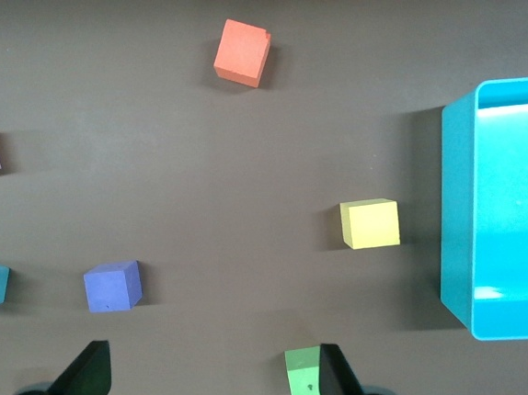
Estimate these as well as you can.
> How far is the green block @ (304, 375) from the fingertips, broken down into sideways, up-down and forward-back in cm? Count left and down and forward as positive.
[-10.5, 20.4, 33.2]
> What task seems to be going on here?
Picking up colored blocks, perhaps to put in a bin
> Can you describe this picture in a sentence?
Several small colored blocks are spread over a plain grey-brown surface next to a bright blue container, with dark gripper fingers showing at the bottom edge.
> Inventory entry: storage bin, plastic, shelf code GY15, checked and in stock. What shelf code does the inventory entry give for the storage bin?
The shelf code is GY15.
